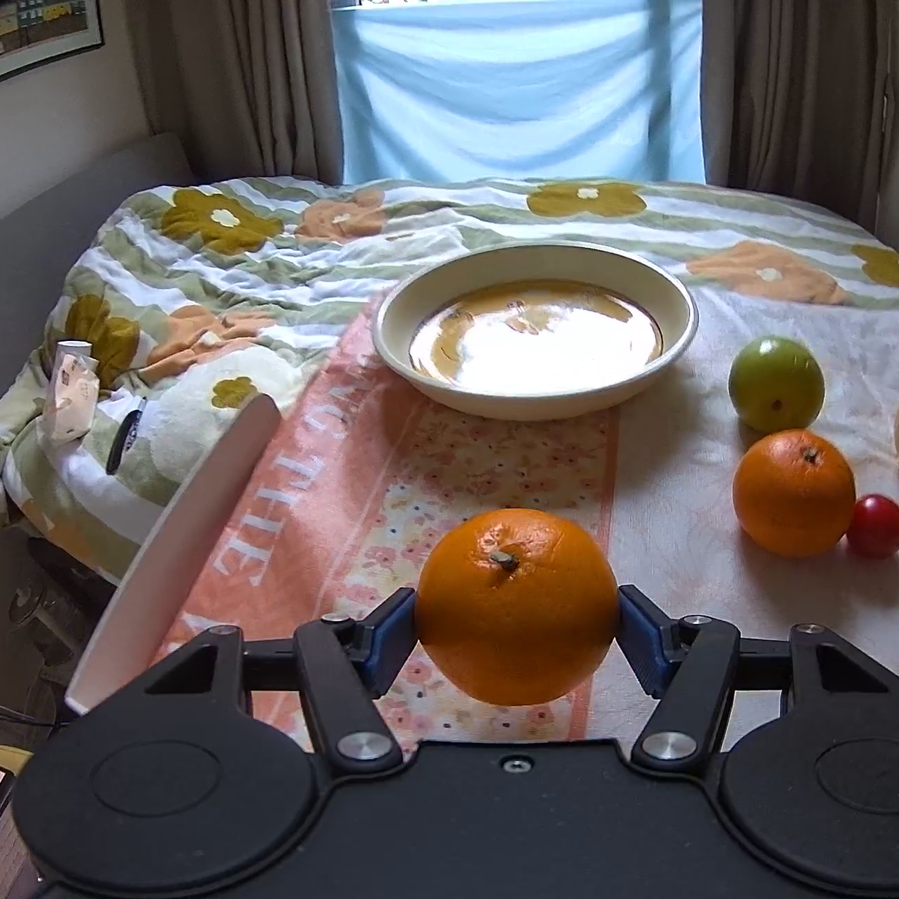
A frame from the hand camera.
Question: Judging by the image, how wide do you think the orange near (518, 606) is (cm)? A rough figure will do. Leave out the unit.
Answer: 5

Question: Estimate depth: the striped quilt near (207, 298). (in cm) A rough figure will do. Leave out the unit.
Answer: 85

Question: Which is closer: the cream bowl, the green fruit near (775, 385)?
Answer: green fruit

